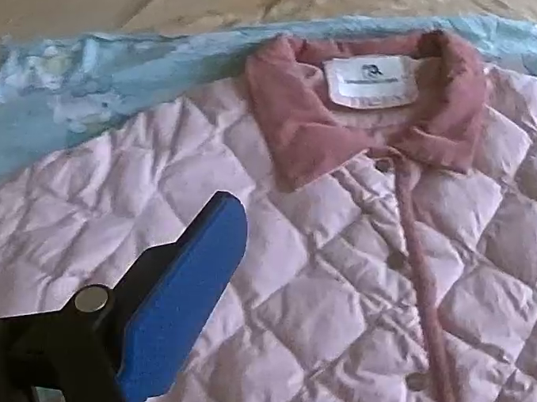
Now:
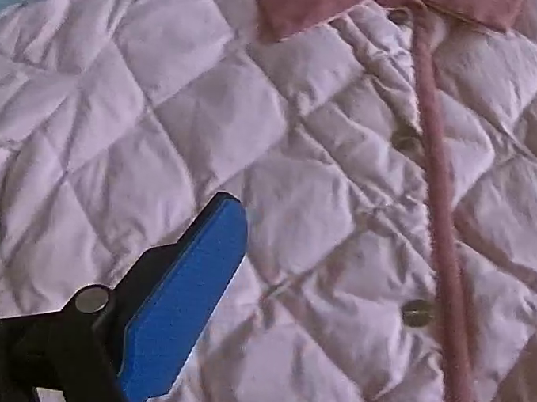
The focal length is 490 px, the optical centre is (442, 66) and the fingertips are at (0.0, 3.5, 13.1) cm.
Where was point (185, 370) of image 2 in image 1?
out of view
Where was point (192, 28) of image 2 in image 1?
[223, 181]
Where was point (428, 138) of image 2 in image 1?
[414, 259]
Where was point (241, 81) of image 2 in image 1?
[269, 222]
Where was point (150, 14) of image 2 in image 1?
[186, 169]
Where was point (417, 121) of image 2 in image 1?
[405, 247]
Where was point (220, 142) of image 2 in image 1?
[258, 269]
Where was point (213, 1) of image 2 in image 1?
[236, 157]
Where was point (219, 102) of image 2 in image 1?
[254, 239]
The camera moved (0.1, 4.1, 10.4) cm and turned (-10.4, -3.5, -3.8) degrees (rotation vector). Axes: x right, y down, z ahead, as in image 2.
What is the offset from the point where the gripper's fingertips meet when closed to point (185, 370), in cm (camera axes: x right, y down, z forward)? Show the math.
Match in image 1: out of view, so can't triangulate
Depth by eye: about 17.4 cm
Right of the camera: about -12.1 cm
Down from the camera: about 14.4 cm
Offset = (right, down, depth) - fingertips = (-12.1, 14.4, 17.4) - (0.0, 3.5, 13.1) = (-12.1, 10.9, 4.3) cm
Would the fingertips close on that exact spot? no
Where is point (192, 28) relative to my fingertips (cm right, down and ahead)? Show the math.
Match in image 1: (223, 181)
Lens distortion: noticeable, but triangulation still works here
Without the rotation = (223, 181) rotated by (10.4, 3.5, 3.8) degrees = (259, 75)
Shift in x = 259 - 192 = 67 px
Pixels from centre = 259 - 442 = -183 px
Depth = (focal length * move right - pixels from centre * move ahead) / shift = (490 * 0.1 - (-183) * 10.4) / 67 = (49 - (-1903.2)) / 67 = 1952.2 / 67 = 29.1 cm
Right of the camera: about -16.5 cm
Down from the camera: about -2.5 cm
Offset = (right, down, depth) - fingertips = (-16.5, -2.5, 29.1) - (0.0, 3.5, 13.1) = (-16.5, -6.0, 16.0) cm
Would the fingertips close on that exact spot? no
